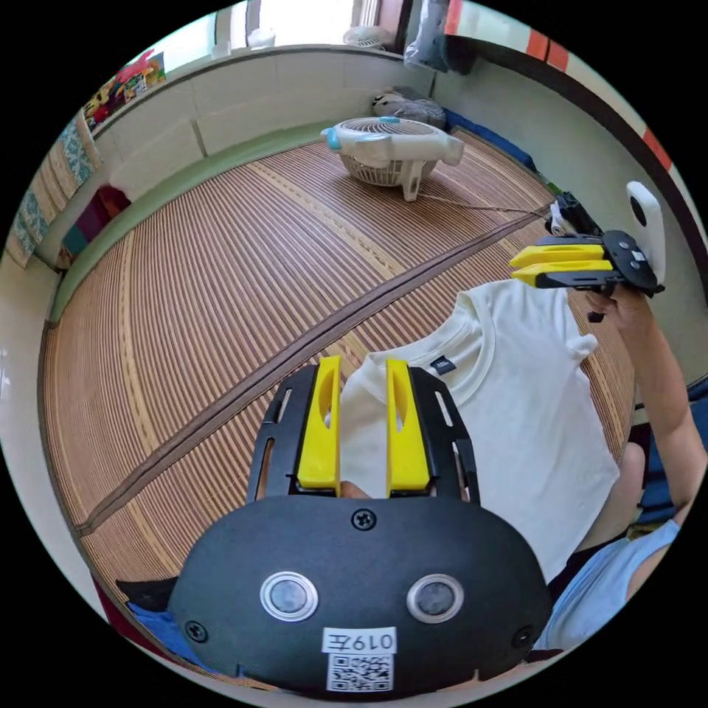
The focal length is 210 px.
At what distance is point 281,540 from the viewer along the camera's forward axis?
0.04 metres

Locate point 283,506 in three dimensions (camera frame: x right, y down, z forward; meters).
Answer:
(-0.020, 0.041, 0.047)

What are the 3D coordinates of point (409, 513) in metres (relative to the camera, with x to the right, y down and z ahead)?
(0.014, 0.041, 0.046)

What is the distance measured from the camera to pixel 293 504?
0.05 m

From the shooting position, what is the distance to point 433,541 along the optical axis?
0.04m

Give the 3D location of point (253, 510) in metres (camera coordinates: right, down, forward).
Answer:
(-0.029, 0.043, 0.046)

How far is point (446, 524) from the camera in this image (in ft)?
0.14

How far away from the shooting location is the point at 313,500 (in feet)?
0.16

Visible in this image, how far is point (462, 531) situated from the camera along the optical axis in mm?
40

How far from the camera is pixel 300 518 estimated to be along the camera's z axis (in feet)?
0.15

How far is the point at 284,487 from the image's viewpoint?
5.9 centimetres

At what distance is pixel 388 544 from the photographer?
39 millimetres
